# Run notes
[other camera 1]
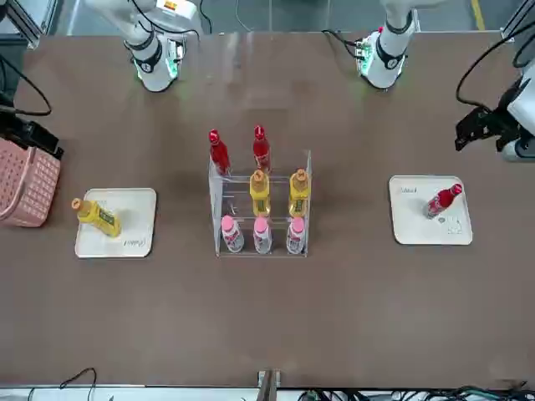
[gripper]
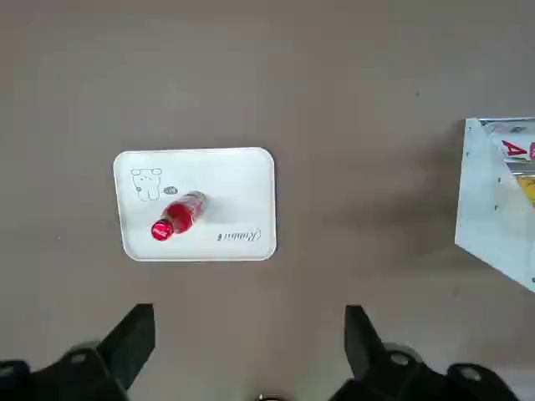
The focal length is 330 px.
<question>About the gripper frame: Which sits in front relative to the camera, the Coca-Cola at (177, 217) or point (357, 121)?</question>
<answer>the Coca-Cola at (177, 217)</answer>
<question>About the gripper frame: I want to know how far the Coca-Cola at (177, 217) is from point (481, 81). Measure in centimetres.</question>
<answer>56.8 centimeters</answer>
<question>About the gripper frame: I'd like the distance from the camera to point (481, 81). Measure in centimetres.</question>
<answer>56.3 centimeters</answer>
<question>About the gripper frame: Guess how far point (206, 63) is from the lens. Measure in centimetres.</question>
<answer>57.7 centimeters</answer>
